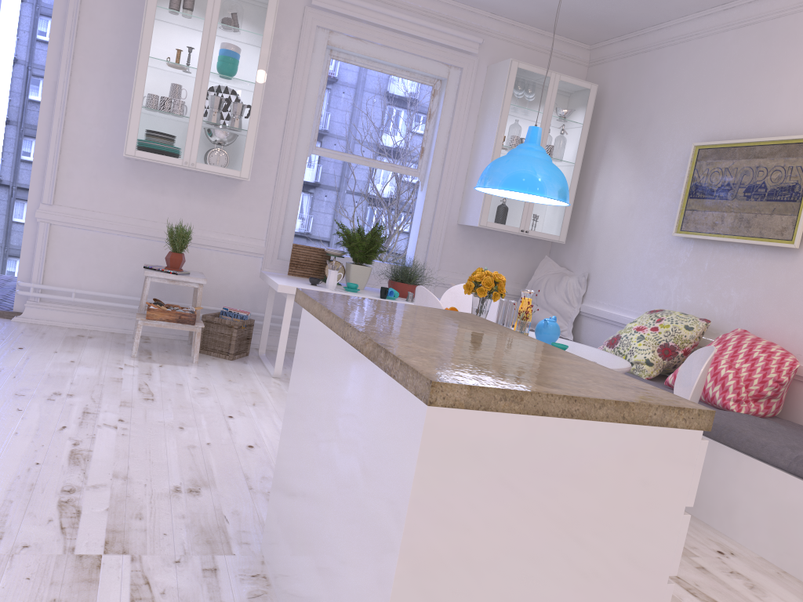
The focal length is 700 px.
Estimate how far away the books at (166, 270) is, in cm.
467.3
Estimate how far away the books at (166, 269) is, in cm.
467.3
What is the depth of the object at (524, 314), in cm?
397.3
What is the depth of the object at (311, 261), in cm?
515.2
